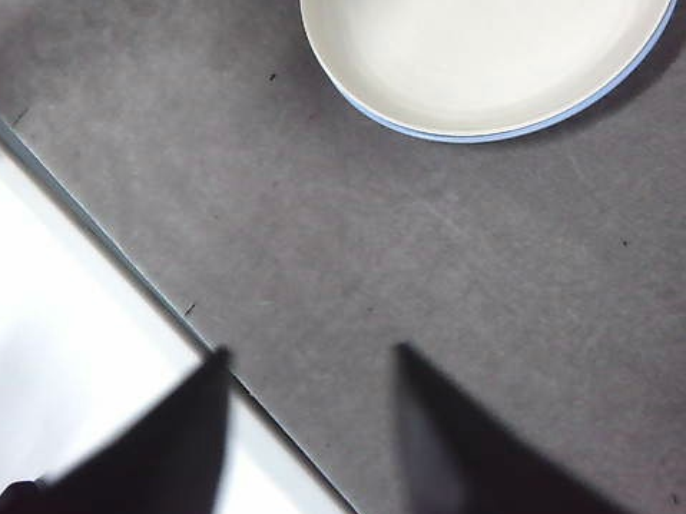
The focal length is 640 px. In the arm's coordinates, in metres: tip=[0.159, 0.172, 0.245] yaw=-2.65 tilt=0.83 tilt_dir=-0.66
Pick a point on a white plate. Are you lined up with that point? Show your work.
White plate: at (477, 2)
Spot straight below the gripper: (492, 425)
Gap right in the picture ≈ 0.015 m (measured in the arm's xy plane; from this camera angle, the point appears left of the landing spot)
Gap up in the picture ≈ 0.232 m
Picture right, in the arm's axes = (cos(yaw), sin(yaw)) = (cos(-2.65), sin(-2.65)) = (-0.882, -0.472)
Picture up, in the arm's axes = (-sin(yaw), cos(yaw)) = (0.472, -0.882)
Move = gap right · picture right + gap up · picture up = 0.015 · (-0.882, -0.472) + 0.232 · (0.472, -0.882) = (0.096, -0.212) m
New position = tip + move = (0.159, 0.172) + (0.096, -0.212) = (0.255, -0.040) m
Distance to move = √(0.096² + (-0.212)²) = 0.233 m
Lined up (within 0.02 m)? 0.233 ≥ 0.02, so no
